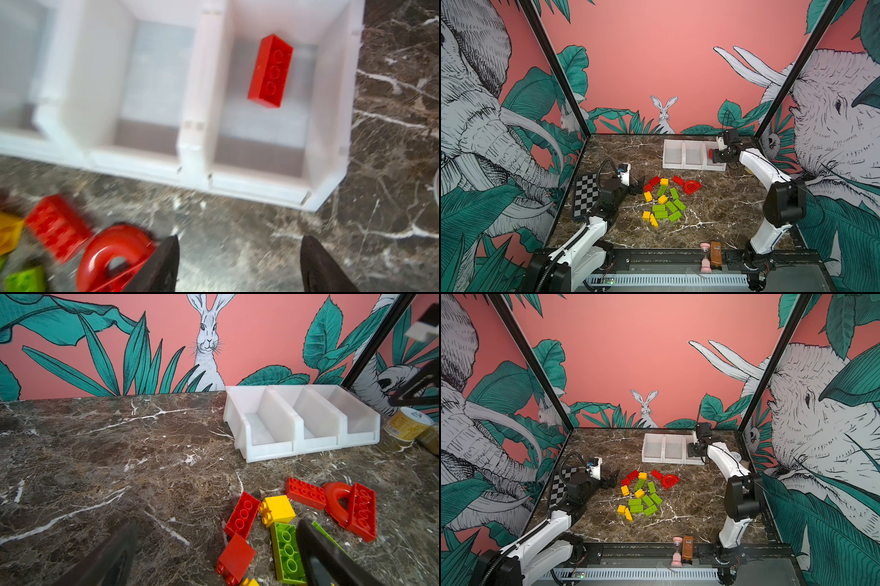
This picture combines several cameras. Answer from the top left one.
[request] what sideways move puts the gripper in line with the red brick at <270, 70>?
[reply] right: 3.1 cm
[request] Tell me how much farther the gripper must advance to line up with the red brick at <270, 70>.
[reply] 14.9 cm
